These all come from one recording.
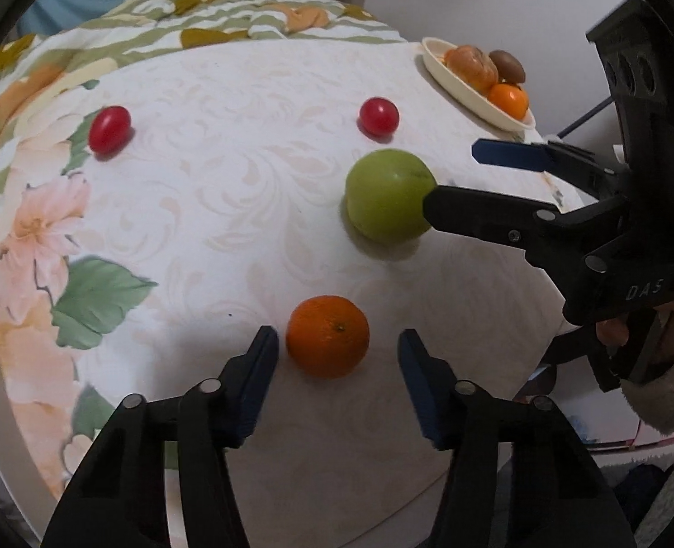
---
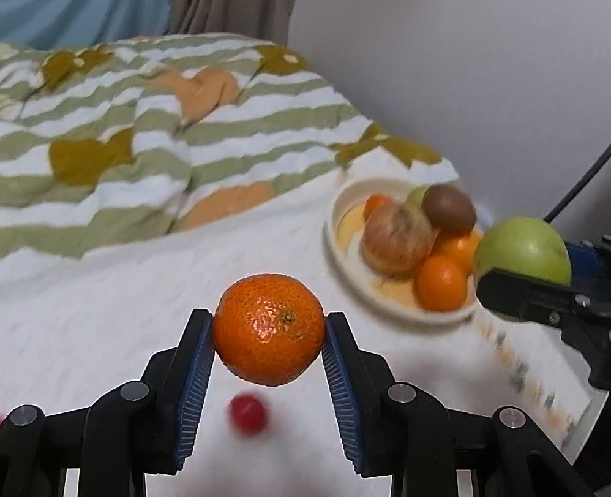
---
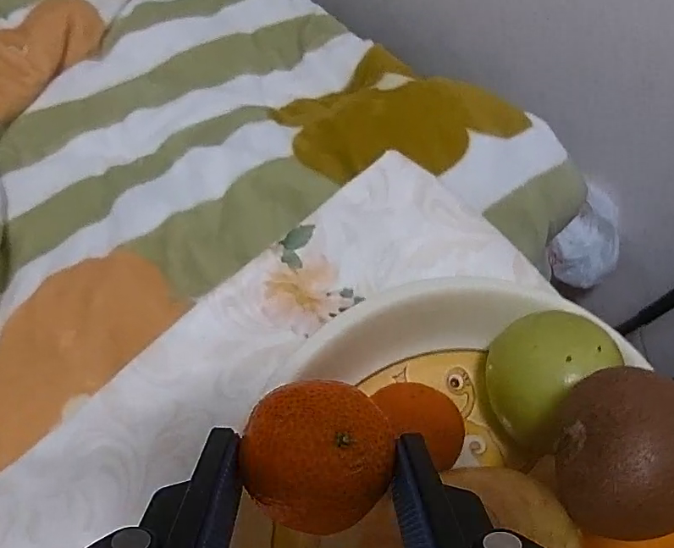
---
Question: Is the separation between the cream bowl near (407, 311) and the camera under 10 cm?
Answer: Nope.

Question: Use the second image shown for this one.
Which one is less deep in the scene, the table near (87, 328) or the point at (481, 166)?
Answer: The table near (87, 328).

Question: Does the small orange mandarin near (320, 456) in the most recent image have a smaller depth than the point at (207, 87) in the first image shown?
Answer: Yep.

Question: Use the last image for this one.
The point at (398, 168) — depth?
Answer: 25.7 cm.

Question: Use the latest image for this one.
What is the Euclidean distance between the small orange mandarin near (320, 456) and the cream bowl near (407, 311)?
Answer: 9.8 cm.

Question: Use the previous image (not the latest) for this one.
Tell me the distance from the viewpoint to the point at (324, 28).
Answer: 116.3 cm.

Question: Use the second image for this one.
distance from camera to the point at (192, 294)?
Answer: 32.6 cm.

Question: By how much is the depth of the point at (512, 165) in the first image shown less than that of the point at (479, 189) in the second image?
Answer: 78.0 cm.

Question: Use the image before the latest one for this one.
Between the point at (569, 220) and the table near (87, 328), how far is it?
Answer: 94.8 cm.

